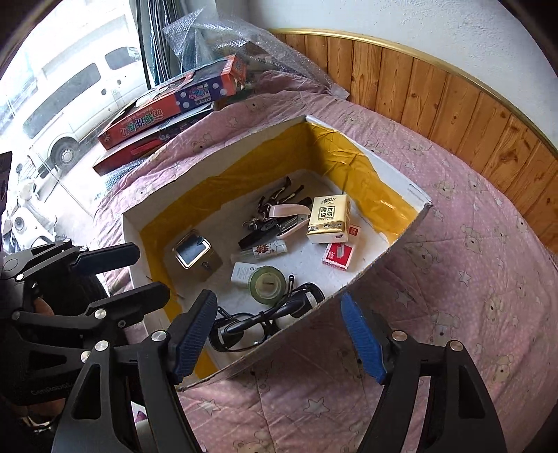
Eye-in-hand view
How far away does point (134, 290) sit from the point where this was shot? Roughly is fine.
100 mm.

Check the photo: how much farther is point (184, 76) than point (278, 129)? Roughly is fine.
253 mm.

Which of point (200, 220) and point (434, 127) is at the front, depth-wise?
Point (200, 220).

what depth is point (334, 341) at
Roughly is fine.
238 mm.

